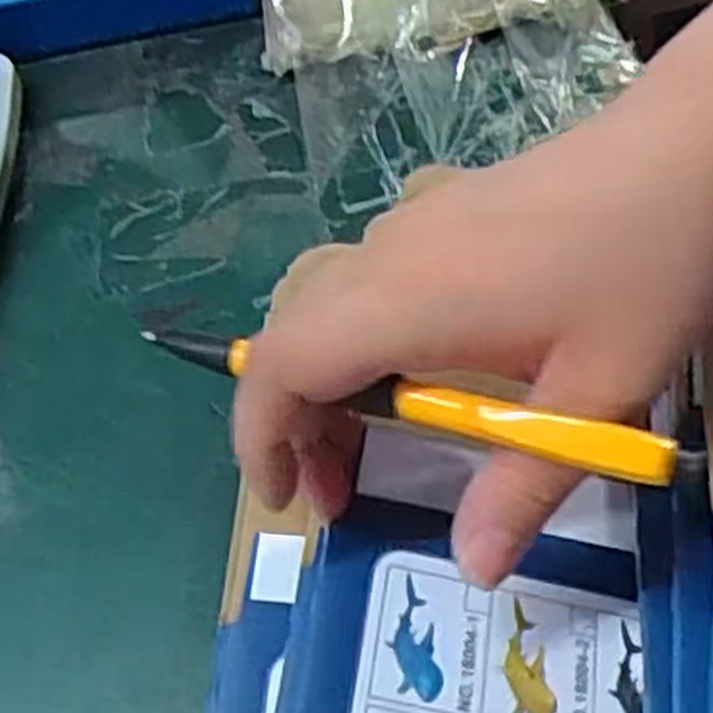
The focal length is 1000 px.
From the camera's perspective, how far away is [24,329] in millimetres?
362

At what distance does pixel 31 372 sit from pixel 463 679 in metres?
0.197

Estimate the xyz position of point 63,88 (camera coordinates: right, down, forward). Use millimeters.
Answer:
(-128, -117, 432)

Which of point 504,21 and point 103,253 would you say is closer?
point 103,253

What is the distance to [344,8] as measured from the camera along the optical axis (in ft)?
1.430

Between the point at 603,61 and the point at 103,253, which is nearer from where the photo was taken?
the point at 103,253

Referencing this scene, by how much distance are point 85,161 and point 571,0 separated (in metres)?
0.224

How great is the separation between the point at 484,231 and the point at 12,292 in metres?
0.226

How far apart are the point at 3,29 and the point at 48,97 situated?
0.122 feet

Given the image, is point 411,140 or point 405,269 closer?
point 405,269

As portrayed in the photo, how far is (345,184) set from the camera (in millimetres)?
399

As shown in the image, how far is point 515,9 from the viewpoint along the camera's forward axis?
436 millimetres

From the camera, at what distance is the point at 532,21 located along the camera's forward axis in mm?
435

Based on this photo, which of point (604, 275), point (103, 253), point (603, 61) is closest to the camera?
point (604, 275)

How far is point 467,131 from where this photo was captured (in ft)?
1.352

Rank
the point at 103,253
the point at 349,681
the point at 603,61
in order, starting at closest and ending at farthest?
1. the point at 349,681
2. the point at 103,253
3. the point at 603,61

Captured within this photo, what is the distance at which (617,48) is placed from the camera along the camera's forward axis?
1.417ft

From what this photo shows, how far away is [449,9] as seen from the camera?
43.6cm

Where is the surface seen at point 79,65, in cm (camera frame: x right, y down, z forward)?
(-12.3, -12.9, 43.9)

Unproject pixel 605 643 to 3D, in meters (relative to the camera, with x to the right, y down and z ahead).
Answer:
(0.059, 0.069, 0.240)

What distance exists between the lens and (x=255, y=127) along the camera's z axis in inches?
16.39

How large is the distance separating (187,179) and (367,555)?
21.1 centimetres

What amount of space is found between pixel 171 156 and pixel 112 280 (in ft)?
0.217
